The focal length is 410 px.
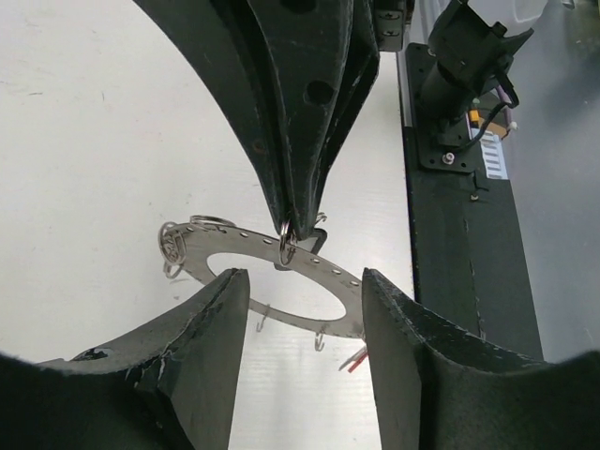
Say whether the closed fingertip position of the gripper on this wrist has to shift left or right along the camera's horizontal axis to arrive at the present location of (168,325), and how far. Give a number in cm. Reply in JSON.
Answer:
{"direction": "left", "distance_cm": 3.1}

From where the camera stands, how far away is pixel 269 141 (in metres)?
0.136

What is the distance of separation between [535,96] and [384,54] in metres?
0.217

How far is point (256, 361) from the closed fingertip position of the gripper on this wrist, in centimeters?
24.4

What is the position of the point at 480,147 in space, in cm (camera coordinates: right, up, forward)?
(22.2, 9.5, 49.6)

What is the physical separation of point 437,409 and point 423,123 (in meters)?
0.475

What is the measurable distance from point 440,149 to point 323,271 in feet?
1.167

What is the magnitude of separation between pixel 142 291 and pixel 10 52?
321 mm

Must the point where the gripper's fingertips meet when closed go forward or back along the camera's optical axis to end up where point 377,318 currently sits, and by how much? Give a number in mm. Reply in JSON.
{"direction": "back", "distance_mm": 35}

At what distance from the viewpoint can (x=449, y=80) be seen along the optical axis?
45.0 cm

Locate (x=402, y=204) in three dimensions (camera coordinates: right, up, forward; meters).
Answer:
(0.114, 0.022, 0.452)

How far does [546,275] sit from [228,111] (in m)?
0.441

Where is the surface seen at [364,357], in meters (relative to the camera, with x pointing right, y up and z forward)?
(0.060, -0.124, 0.380)

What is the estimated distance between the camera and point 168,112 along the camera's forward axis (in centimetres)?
45.5

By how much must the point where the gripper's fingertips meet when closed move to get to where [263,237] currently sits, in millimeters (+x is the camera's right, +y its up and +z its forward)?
(-16, 14, 25)

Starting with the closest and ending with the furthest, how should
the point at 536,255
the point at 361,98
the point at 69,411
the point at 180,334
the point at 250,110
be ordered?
the point at 69,411 → the point at 180,334 → the point at 250,110 → the point at 361,98 → the point at 536,255

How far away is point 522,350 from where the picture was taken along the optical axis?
40.4 cm

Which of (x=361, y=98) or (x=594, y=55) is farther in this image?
(x=594, y=55)

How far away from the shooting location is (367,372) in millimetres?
376

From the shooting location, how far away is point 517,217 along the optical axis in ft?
1.535

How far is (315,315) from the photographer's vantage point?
390 mm

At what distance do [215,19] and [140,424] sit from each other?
8.7 centimetres

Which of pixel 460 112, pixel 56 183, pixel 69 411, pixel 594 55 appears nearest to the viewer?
pixel 69 411

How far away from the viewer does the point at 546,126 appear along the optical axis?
0.532 metres

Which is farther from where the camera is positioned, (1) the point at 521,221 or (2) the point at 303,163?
(1) the point at 521,221

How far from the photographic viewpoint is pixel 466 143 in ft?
1.581

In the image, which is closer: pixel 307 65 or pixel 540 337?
pixel 307 65
